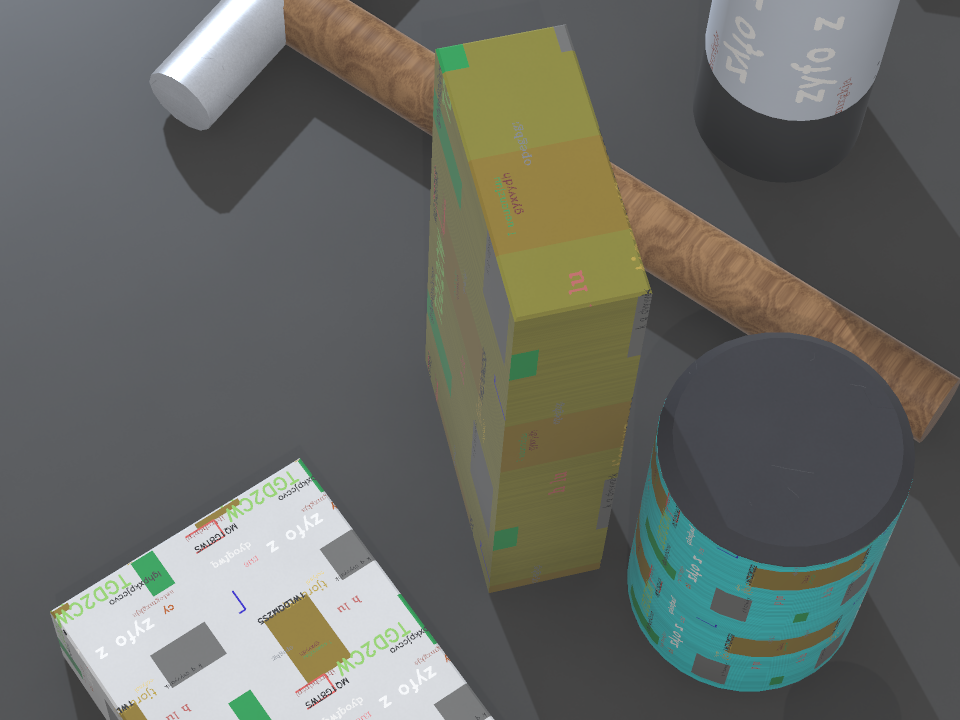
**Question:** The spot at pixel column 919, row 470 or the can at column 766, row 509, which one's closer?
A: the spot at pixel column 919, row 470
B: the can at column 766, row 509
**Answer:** B

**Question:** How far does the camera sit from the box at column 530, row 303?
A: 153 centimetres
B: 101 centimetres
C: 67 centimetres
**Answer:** C

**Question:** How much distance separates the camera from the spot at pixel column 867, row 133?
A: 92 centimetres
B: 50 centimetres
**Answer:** A

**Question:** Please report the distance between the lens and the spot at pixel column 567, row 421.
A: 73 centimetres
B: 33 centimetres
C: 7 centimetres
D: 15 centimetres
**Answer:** A

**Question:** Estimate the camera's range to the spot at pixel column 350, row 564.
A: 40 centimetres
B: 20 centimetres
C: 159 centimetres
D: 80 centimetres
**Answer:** D

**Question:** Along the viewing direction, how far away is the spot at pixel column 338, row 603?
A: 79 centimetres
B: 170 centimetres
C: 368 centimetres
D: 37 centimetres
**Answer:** A

